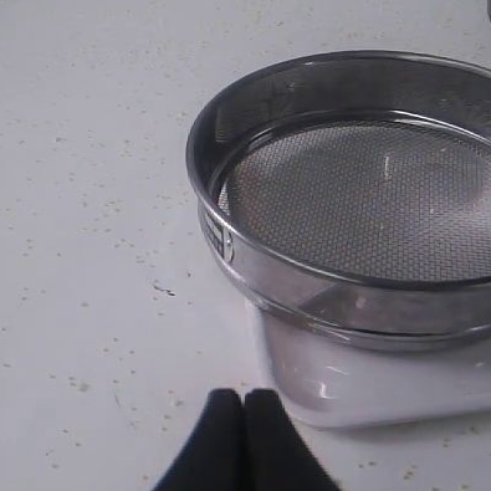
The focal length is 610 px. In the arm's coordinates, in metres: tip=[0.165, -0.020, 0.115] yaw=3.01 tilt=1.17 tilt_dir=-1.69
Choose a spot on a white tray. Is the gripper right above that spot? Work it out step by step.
White tray: at (434, 379)
Going straight down, the gripper lands: below the picture
Gap right in the picture ≈ 0.086 m
Gap up in the picture ≈ 0.102 m
Picture right, in the arm's axes = (cos(yaw), sin(yaw)) = (cos(3.01), sin(3.01)) = (-0.991, 0.131)
Picture up, in the arm's axes = (-sin(yaw), cos(yaw)) = (-0.131, -0.991)
Move = gap right * picture right + gap up * picture up = 0.086 * (-0.991, 0.131) + 0.102 * (-0.131, -0.991) = (-0.099, -0.090) m
Goal = tip + move = (0.165, -0.020) + (-0.099, -0.090) = (0.066, -0.110) m
Length of the move = sqrt((-0.099)^2 + (-0.090)^2) = 0.134 m
Lined up (within 0.02 m)? 0.134 >= 0.02, so no
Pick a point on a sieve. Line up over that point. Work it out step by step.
Sieve: at (397, 200)
Going straight down, the gripper lands: below the picture
Gap right in the picture ≈ 0.089 m
Gap up in the picture ≈ 0.216 m
Picture right, in the arm's axes = (cos(yaw), sin(yaw)) = (cos(3.01), sin(3.01)) = (-0.991, 0.131)
Picture up, in the arm's axes = (-sin(yaw), cos(yaw)) = (-0.131, -0.991)
Move = gap right * picture right + gap up * picture up = 0.089 * (-0.991, 0.131) + 0.216 * (-0.131, -0.991) = (-0.116, -0.202) m
Goal = tip + move = (0.165, -0.020) + (-0.116, -0.202) = (0.049, -0.222) m
Length of the move = sqrt((-0.116)^2 + (-0.202)^2) = 0.233 m
Lined up before moving (within 0.02 m)? 0.233 >= 0.02, so no
